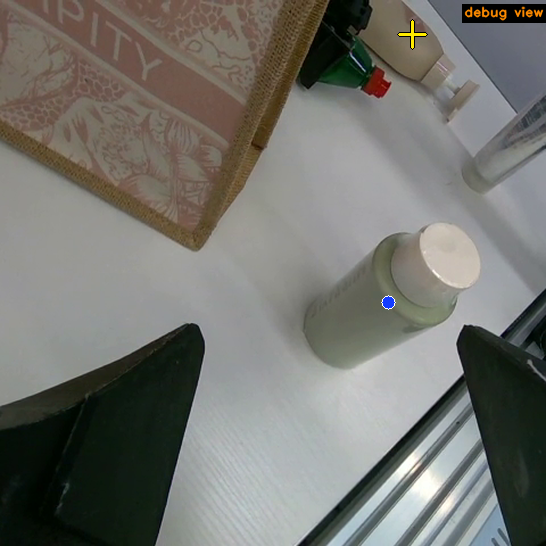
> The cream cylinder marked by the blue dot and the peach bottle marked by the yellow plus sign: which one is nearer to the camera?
the cream cylinder
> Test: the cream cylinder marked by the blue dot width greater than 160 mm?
no
